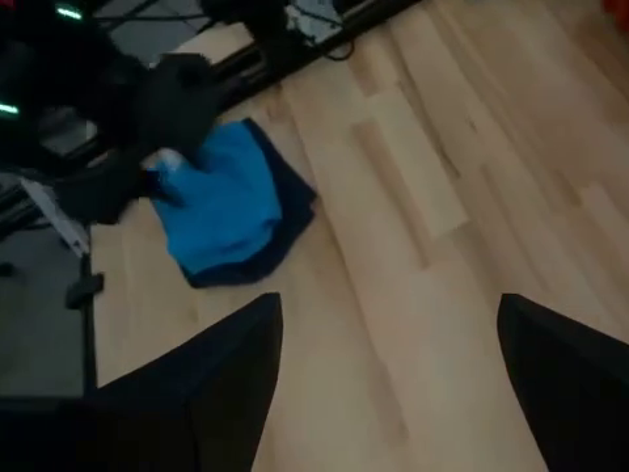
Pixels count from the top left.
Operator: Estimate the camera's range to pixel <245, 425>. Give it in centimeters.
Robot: 8.3 centimeters.
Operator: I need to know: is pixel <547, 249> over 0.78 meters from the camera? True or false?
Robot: False.
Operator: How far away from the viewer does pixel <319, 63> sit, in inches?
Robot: 22.7 inches.
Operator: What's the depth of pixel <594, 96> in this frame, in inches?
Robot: 15.8 inches.
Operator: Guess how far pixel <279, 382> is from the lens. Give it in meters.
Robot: 0.430 meters.
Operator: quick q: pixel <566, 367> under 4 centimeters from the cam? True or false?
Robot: False.
